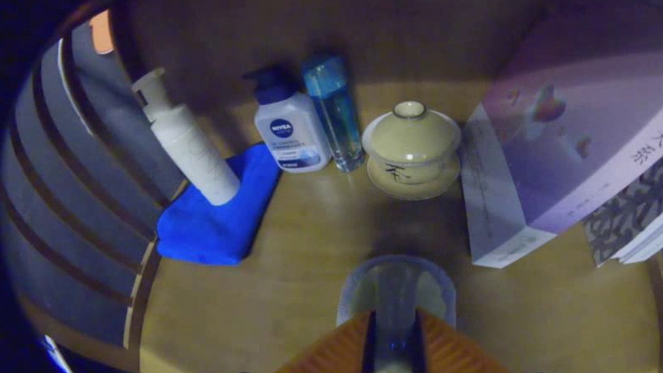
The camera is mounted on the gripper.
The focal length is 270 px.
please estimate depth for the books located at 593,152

78 millimetres

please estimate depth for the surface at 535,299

136 millimetres

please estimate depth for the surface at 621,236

103 millimetres

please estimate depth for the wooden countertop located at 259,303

205 millimetres

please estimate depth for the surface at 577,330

102 millimetres

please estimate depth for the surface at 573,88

93 millimetres

